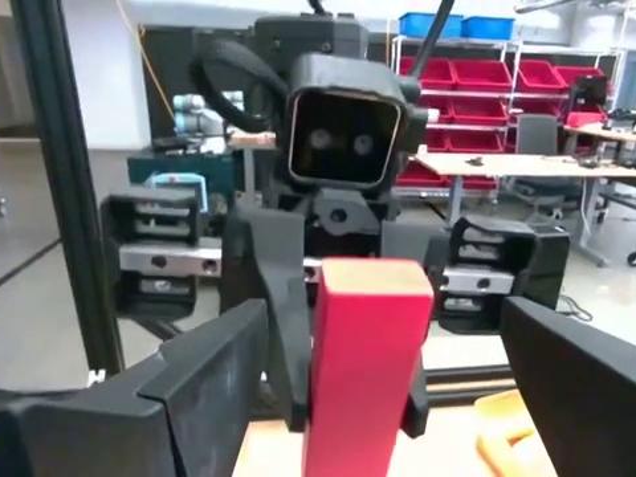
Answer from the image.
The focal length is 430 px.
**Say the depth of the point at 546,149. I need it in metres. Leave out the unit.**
3.82

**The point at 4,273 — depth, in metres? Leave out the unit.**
3.05

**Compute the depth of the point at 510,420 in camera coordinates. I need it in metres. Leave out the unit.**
0.58

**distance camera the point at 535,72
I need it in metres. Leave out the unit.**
4.41

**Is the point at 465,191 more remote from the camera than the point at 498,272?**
Yes

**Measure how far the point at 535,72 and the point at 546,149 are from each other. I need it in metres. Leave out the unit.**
1.14

